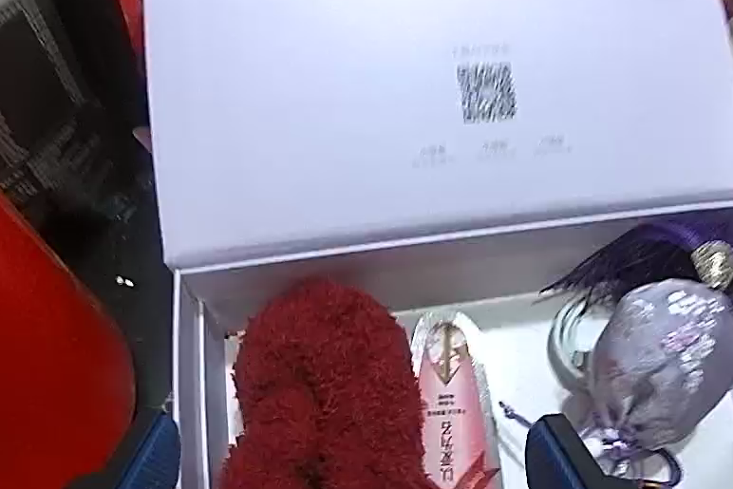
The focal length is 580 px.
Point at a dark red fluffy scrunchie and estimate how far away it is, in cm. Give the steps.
Position in the image: (322, 458)
Opposite edges: (240, 433), (421, 458)
Size in the image = √((421 − 240)² + (458 − 433)²) = 183 px
True size ≈ 5.5 cm
Distance from the camera = focal length × true size / size in the image = 580 × 5.5 / 183 = 17.4 cm
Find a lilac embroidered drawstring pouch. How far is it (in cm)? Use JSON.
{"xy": [668, 372], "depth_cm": 16.1}
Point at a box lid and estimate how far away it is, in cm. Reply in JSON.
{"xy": [426, 2], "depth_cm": 18.0}
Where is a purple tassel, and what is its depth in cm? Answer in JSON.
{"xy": [645, 268], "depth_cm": 20.0}
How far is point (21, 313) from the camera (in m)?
0.143
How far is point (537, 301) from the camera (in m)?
0.229
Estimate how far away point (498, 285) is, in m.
0.220
